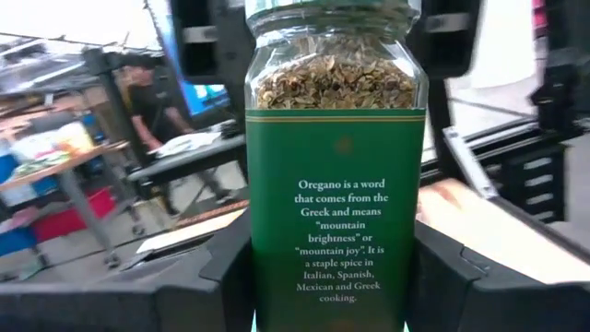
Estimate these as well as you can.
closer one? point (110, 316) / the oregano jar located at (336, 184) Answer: Point (110, 316) is in front.
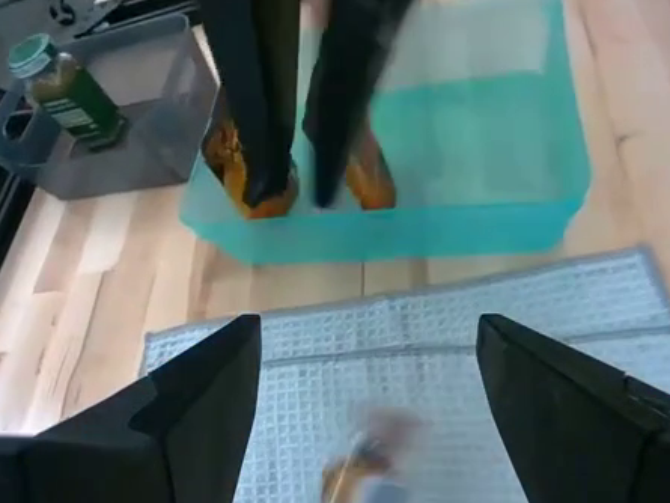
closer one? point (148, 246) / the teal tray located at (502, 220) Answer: The teal tray located at (502, 220) is in front.
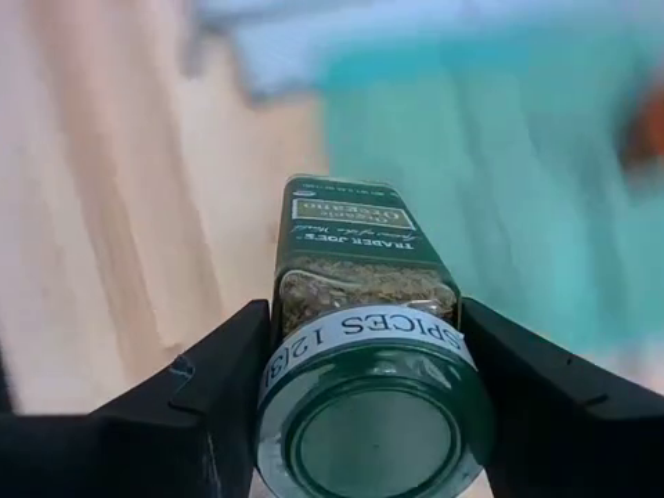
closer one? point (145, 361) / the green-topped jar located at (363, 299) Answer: The green-topped jar located at (363, 299) is in front.
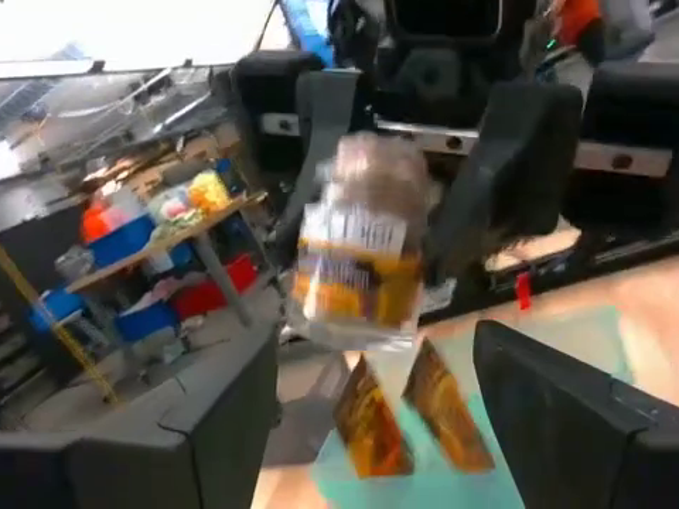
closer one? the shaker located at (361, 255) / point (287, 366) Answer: The shaker located at (361, 255) is in front.
